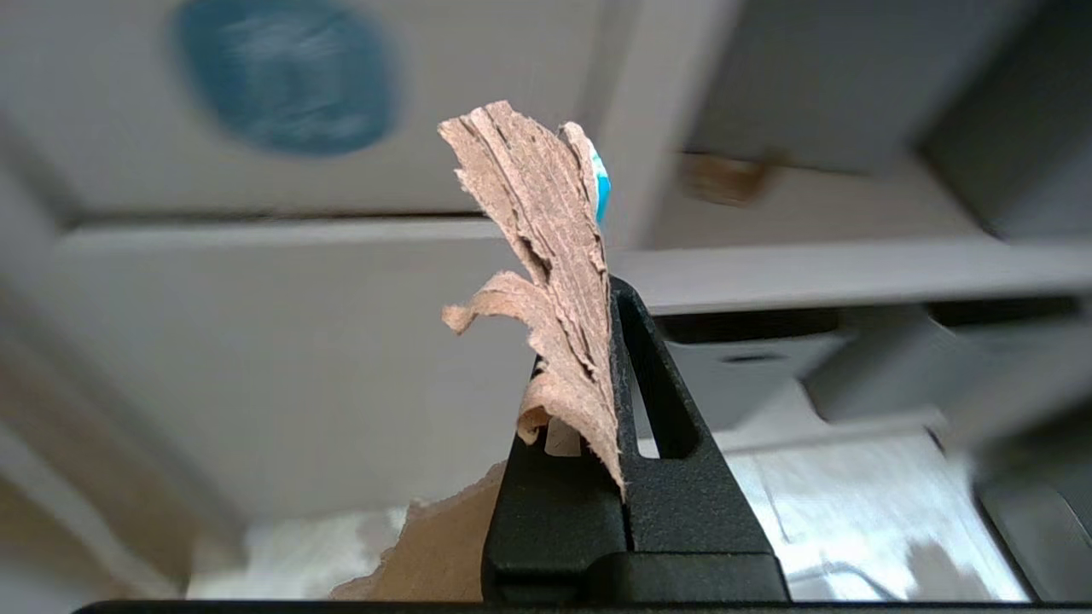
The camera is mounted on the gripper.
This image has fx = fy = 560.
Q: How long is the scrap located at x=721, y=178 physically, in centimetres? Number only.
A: 10.2
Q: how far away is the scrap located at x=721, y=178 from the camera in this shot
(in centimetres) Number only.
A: 61.1
